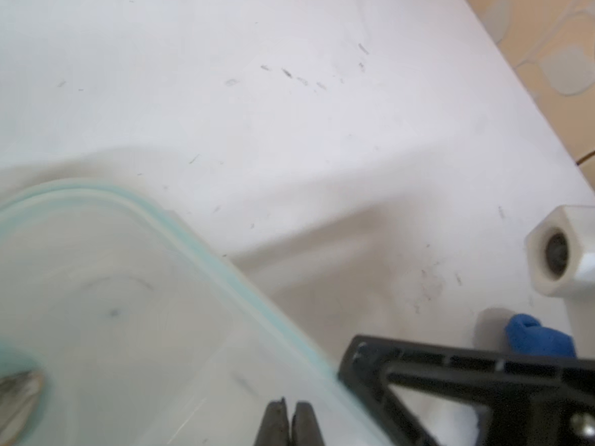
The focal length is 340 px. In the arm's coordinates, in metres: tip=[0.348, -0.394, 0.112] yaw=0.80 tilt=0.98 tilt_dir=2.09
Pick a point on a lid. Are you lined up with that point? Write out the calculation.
Lid: pixel (97, 314)
Where the gripper would land if it went straight down: (222, 414)
Gap right in the image ≈ -0.064 m
Gap up in the image ≈ 0.041 m
Image right, in the arm's axes = (cos(yaw), sin(yaw)) = (cos(0.80), sin(0.80)) = (0.697, 0.717)
Image up, in the arm's axes = (-sin(yaw), cos(yaw)) = (-0.717, 0.697)
Move = gap right * image right + gap up * image up = -0.064 * (0.697, 0.717) + 0.041 * (-0.717, 0.697) = (-0.074, -0.017) m
Goal = tip + move = (0.348, -0.394) + (-0.074, -0.017) = (0.274, -0.411) m
Length of the move = sqrt((-0.074)^2 + (-0.017)^2) = 0.076 m
Lined up (within 0.02 m)? 0.076 >= 0.02, so no
